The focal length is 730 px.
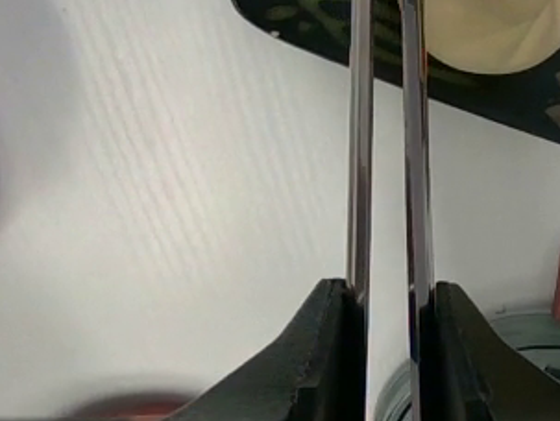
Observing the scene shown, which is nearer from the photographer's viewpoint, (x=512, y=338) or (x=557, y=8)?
(x=557, y=8)

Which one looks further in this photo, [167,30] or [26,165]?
[26,165]

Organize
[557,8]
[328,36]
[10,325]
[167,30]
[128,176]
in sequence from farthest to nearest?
1. [10,325]
2. [128,176]
3. [167,30]
4. [328,36]
5. [557,8]

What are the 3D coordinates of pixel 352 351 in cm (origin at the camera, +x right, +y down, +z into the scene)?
(1.3, 2.5, 12.9)

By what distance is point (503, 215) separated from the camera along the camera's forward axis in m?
0.276

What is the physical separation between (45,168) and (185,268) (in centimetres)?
6.6

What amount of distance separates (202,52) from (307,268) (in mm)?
97

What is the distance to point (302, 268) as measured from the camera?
0.301 metres

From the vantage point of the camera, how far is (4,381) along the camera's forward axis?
0.350m

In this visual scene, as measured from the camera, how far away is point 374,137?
0.266 metres

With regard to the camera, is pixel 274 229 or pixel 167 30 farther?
pixel 274 229

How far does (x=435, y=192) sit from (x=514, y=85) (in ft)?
0.193

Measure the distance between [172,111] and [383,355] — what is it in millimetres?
139

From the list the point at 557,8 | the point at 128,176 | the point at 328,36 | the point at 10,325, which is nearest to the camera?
the point at 557,8

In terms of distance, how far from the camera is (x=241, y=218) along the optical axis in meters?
0.291

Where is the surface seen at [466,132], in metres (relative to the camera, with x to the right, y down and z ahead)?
(0.069, -0.029, 0.260)

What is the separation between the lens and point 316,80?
0.846 ft

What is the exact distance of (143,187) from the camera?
28.9 centimetres

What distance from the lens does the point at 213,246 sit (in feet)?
0.983

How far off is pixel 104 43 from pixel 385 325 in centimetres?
15.8

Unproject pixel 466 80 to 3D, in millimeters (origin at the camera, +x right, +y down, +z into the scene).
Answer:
(60, -42, 229)

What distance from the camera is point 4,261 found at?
315 mm

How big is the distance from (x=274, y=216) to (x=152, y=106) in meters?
0.062
